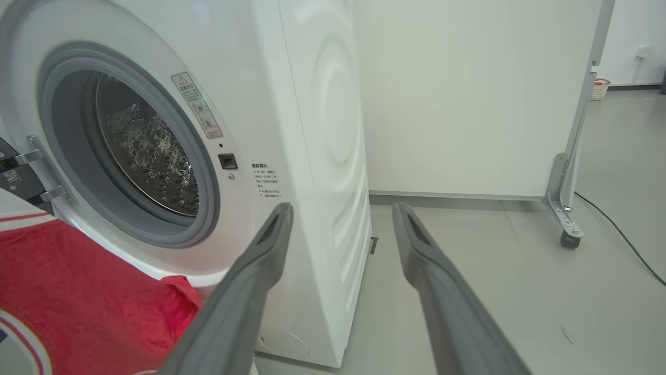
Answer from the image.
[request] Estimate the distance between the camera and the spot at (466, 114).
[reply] 81.2 cm.
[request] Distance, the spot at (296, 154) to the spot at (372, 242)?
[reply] 66.9 cm.
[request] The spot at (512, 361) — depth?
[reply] 5.3 cm.
